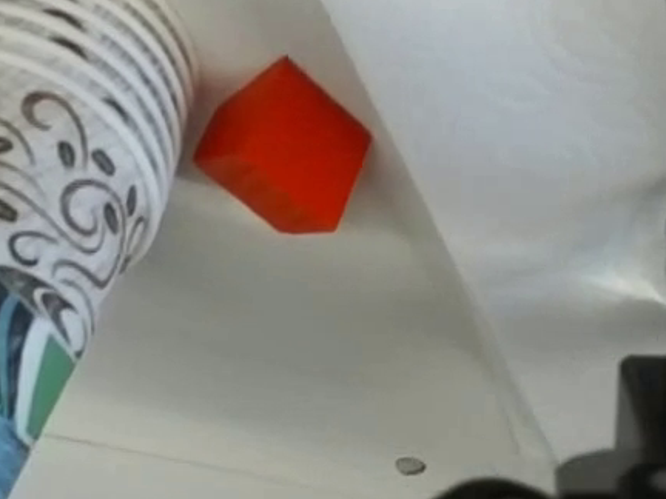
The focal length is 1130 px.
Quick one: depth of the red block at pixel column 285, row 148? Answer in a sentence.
Along the camera's viewing axis, the red block at pixel column 285, row 148 is 34.3 cm out.
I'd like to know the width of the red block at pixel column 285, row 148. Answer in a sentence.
Edge to edge, the red block at pixel column 285, row 148 spans 5.0 cm.
